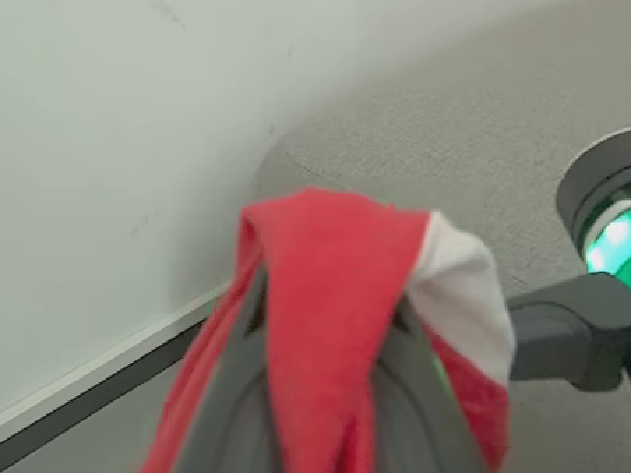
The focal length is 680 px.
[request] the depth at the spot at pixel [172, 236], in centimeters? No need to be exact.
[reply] 77 centimetres or so.
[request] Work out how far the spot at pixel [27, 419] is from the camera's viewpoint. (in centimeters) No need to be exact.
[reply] 73 centimetres, roughly.
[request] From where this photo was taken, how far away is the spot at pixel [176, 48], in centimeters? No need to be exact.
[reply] It's about 67 centimetres away.
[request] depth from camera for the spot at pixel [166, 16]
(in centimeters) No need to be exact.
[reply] Its depth is about 64 centimetres.
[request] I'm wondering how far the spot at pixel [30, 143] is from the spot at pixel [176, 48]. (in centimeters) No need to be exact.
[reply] 17 centimetres
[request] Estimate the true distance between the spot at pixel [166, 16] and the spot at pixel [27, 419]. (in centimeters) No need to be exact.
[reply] Just about 44 centimetres.
